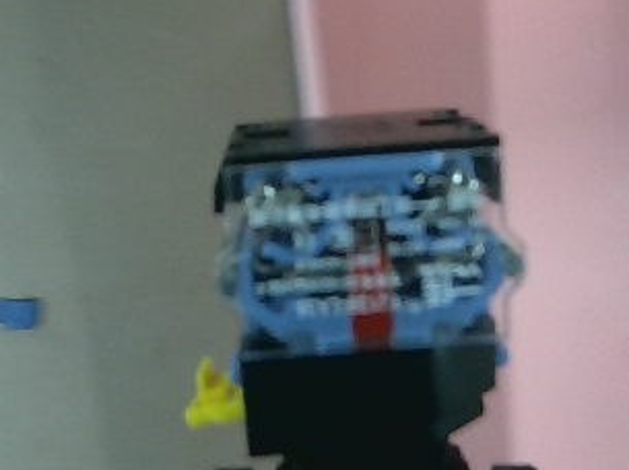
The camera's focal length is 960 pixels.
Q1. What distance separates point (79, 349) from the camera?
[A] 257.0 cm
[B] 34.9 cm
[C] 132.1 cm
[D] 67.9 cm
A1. [B]

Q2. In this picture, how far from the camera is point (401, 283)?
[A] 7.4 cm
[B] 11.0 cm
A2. [B]

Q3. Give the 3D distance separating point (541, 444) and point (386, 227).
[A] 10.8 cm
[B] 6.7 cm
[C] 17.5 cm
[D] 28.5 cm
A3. [D]

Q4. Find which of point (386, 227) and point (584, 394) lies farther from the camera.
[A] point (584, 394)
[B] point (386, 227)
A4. [A]

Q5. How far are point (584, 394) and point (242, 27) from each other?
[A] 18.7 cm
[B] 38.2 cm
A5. [A]

